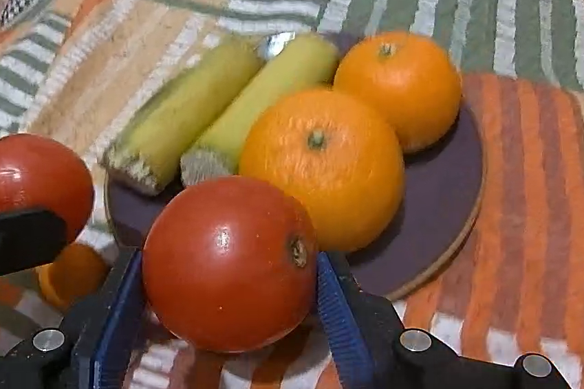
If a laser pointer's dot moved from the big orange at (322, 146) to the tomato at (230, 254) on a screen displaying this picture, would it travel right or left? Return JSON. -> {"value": "left"}
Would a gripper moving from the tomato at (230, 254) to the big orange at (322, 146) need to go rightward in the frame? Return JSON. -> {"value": "yes"}
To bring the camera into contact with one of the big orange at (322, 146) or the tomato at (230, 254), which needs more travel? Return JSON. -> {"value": "the big orange"}
